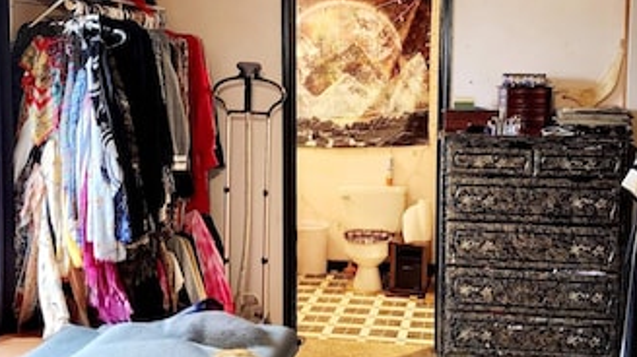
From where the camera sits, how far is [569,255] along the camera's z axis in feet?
11.7

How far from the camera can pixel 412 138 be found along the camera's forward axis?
5.82 meters

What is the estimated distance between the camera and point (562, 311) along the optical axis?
3602mm

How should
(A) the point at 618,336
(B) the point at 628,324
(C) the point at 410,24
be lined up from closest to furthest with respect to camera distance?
1. (B) the point at 628,324
2. (A) the point at 618,336
3. (C) the point at 410,24

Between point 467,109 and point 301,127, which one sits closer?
point 467,109

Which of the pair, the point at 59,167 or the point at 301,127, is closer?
the point at 59,167

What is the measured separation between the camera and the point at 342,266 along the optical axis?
612cm

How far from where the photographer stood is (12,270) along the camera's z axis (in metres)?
3.13

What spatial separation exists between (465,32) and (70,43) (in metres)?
1.93

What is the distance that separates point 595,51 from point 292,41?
1.51 meters

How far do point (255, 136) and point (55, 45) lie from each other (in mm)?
1333

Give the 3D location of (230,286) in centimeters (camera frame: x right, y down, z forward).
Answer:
(-48, 59, 439)

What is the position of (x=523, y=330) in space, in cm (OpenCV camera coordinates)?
(93, 69, 364)

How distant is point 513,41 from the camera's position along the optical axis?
402cm

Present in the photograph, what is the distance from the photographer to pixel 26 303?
323cm

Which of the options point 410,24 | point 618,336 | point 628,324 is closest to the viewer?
point 628,324

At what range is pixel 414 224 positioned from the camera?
560 cm

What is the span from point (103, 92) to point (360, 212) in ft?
9.32

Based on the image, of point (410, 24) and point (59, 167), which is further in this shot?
point (410, 24)

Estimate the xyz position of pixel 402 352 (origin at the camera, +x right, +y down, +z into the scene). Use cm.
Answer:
(45, 93, 430)

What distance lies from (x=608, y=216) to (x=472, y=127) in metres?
0.74

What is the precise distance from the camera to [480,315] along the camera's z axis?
367 centimetres

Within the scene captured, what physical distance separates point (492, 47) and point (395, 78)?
172 cm
